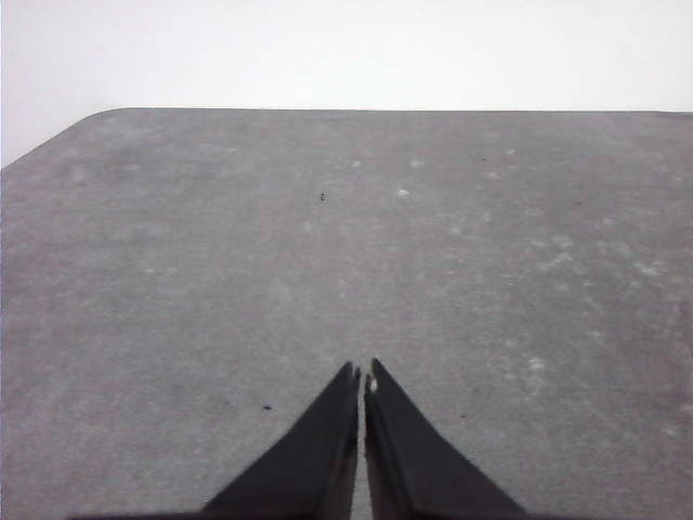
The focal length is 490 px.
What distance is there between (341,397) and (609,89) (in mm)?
713

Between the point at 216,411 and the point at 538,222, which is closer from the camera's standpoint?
the point at 216,411

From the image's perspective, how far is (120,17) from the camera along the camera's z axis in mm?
637

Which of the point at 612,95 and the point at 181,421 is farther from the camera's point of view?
the point at 612,95

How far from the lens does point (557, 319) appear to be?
0.317 metres

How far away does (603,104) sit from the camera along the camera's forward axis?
684mm

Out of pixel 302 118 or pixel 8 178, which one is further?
pixel 302 118

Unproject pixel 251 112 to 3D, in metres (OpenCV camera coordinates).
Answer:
(-0.154, -0.208, 0.697)

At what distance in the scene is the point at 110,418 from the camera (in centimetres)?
25.1

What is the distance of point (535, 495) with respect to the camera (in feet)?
0.710

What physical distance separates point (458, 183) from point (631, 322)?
0.226m

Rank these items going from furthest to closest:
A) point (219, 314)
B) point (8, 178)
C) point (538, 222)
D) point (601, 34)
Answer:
point (601, 34) > point (8, 178) > point (538, 222) > point (219, 314)

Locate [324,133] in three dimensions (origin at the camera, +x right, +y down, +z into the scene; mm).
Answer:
(-46, -158, 619)

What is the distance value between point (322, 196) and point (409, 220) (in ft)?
0.305

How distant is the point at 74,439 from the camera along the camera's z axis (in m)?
0.241

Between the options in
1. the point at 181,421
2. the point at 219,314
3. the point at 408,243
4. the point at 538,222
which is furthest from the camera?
the point at 538,222

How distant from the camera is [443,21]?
0.632 metres

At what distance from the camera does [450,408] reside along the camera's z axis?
0.256m

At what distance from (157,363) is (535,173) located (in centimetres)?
40.3

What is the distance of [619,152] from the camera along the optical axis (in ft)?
1.847

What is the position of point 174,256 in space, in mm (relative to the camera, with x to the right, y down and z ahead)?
(-143, -2, 380)

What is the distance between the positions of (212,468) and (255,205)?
0.270 meters

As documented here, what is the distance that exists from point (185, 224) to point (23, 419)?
0.204m
